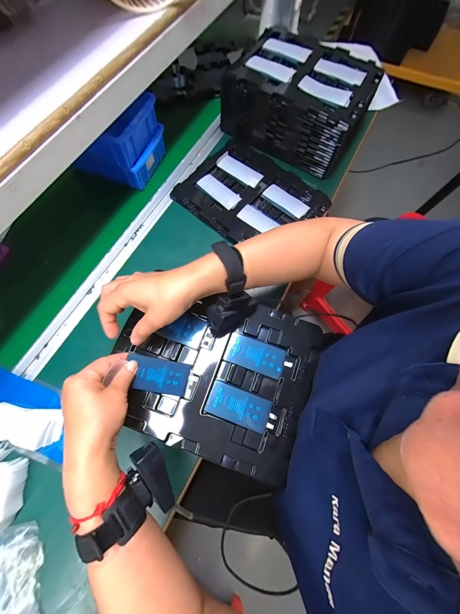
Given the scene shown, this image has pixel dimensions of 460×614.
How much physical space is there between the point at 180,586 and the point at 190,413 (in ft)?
0.513

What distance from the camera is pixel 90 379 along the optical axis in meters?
0.282

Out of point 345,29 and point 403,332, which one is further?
point 345,29

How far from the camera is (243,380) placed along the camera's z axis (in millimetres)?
359

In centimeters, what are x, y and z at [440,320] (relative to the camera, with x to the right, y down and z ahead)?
(17.1, 1.1, 20.8)

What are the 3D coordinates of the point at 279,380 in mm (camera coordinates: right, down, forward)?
(69, 103, 360)

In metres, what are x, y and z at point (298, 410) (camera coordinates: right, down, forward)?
(0.091, 0.137, 0.341)

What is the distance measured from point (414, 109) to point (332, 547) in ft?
7.675

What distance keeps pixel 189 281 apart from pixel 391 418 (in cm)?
22.8

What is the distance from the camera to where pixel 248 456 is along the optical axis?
0.326 m

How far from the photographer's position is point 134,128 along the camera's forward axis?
0.444 metres

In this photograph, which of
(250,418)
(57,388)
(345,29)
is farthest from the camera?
(345,29)

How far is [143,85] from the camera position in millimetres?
402

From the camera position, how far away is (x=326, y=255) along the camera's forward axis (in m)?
0.364

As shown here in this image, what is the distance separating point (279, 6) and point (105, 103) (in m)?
0.594

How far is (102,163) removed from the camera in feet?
1.635

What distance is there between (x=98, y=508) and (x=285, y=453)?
21.1 centimetres

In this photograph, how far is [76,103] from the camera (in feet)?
1.040

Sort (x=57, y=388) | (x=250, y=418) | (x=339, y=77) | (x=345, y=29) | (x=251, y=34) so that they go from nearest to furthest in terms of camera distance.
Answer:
(x=250, y=418) → (x=57, y=388) → (x=339, y=77) → (x=251, y=34) → (x=345, y=29)

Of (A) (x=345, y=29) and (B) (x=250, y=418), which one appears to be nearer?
(B) (x=250, y=418)

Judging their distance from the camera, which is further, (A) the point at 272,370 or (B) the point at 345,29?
(B) the point at 345,29

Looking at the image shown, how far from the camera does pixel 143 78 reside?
0.395 metres

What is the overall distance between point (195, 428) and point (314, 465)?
0.148m
